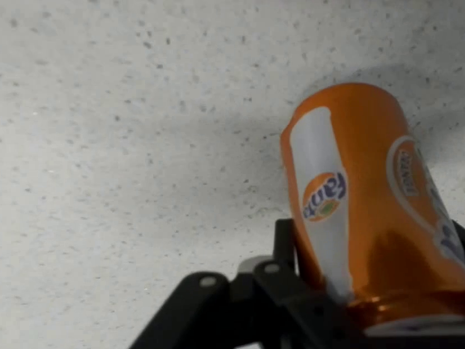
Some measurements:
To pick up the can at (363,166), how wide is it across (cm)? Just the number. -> 5.4
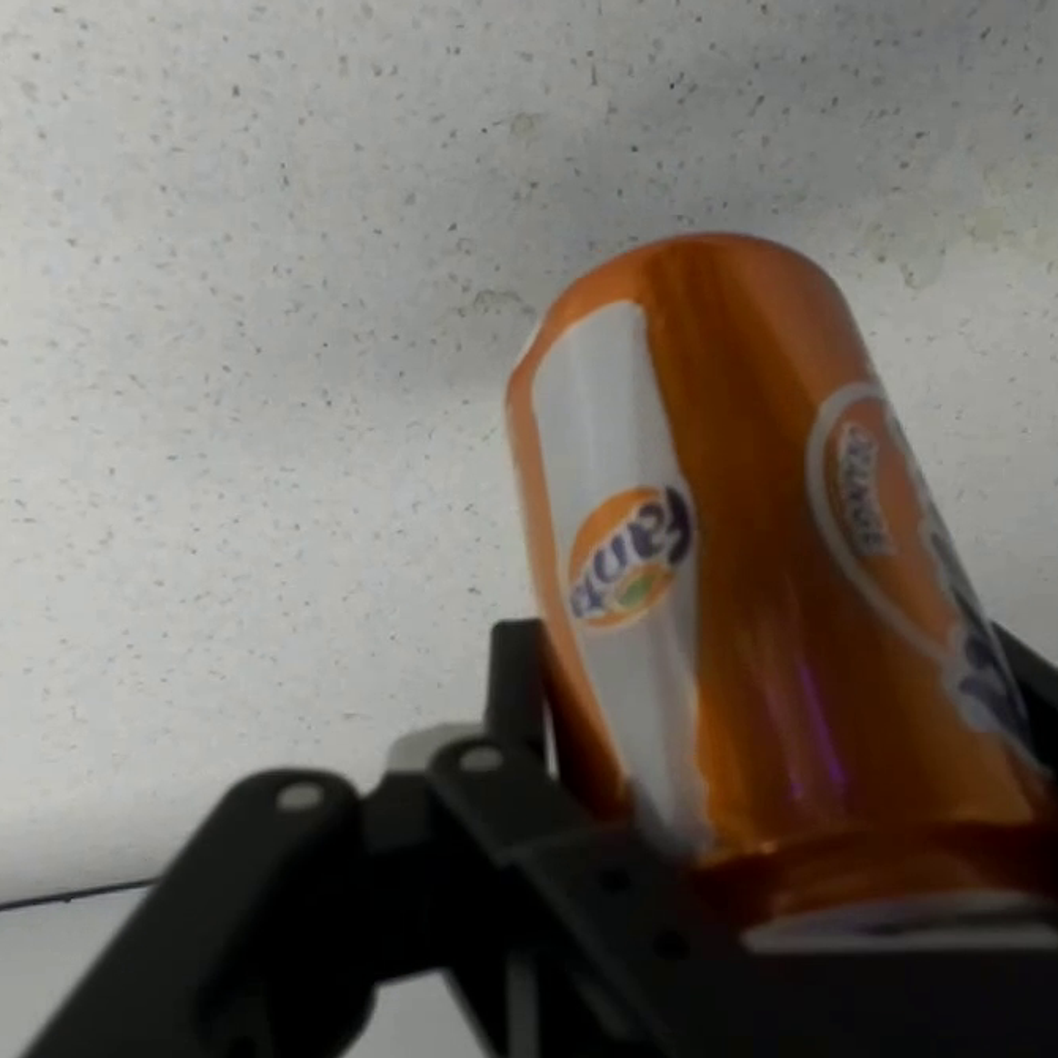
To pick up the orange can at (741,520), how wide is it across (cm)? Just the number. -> 5.4
